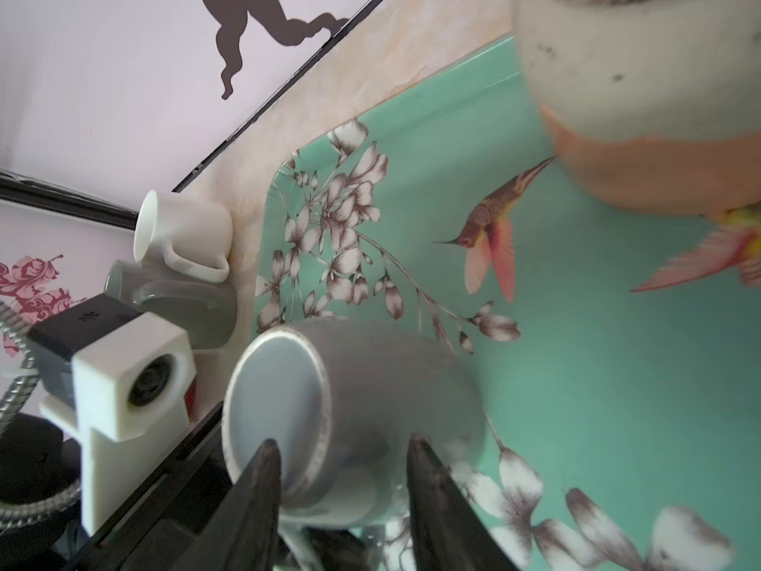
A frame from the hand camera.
### Do you know how wide the white-lined mug at (184, 229) is?
The estimated width of the white-lined mug at (184, 229) is 11.5cm.

### Estimate depth: the white-lined mug at (184, 229).
The picture puts the white-lined mug at (184, 229) at a depth of 35.3cm.

